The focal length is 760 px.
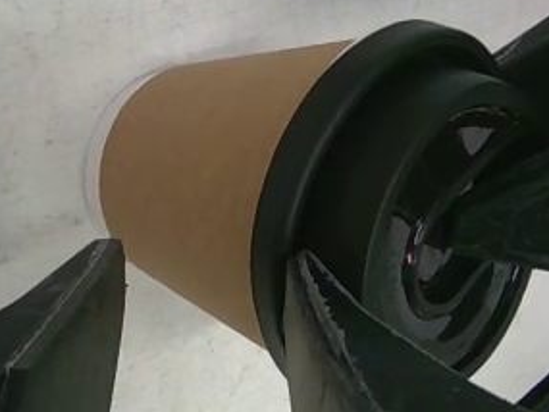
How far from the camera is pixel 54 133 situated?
0.208 m

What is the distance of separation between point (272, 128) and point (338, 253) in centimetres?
3.1

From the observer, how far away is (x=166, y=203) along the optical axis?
0.182 metres

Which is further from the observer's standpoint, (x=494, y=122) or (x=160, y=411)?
(x=160, y=411)

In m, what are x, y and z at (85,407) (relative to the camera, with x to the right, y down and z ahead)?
(-0.029, 0.030, 0.114)

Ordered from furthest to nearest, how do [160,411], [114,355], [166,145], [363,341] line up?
1. [160,411]
2. [166,145]
3. [114,355]
4. [363,341]

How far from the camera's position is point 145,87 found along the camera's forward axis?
218 millimetres

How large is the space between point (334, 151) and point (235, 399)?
0.155m

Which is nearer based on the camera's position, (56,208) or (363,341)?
(363,341)

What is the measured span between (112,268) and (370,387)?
6.6 cm

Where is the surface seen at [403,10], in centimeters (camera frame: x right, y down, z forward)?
(5.2, -8.0, 30.9)

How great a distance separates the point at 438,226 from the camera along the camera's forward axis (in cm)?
16.1

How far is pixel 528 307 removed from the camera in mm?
435

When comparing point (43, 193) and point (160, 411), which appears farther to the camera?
point (160, 411)

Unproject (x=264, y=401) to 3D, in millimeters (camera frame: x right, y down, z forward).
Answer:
(-4, 74, 290)

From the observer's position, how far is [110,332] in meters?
0.135

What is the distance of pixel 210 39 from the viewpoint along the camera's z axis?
9.50 inches

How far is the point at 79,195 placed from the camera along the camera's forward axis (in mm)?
217

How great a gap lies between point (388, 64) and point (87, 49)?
97 mm

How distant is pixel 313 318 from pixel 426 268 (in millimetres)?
62

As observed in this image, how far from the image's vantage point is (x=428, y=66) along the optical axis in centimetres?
15.9

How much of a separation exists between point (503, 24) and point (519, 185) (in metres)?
0.231

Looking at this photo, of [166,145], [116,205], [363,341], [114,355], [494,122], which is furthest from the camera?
[116,205]
